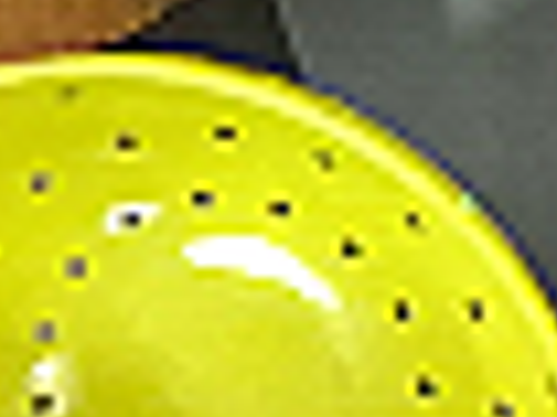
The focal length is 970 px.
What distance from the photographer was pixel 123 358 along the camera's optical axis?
6.48 inches

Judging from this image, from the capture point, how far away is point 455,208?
145 mm

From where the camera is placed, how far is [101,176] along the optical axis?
0.495 ft

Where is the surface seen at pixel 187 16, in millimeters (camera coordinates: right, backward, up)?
(-78, -858, 170)

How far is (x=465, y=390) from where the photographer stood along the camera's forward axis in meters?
0.153

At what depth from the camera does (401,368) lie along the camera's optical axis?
15.4 centimetres

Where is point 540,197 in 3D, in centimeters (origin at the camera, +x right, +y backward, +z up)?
(17.3, -62.6, 0.6)

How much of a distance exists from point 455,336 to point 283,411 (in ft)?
0.099

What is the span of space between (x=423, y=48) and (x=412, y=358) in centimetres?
54.2

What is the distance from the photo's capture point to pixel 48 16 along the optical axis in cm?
126.0

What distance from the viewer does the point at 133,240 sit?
0.157 m

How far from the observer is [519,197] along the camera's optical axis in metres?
0.636

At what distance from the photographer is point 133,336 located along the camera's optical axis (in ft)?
0.538

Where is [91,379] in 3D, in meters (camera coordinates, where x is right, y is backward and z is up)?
(-0.029, -0.165, -0.027)

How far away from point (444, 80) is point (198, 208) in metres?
0.532

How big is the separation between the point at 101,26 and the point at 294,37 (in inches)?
20.84

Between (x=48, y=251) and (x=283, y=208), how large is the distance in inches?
1.43
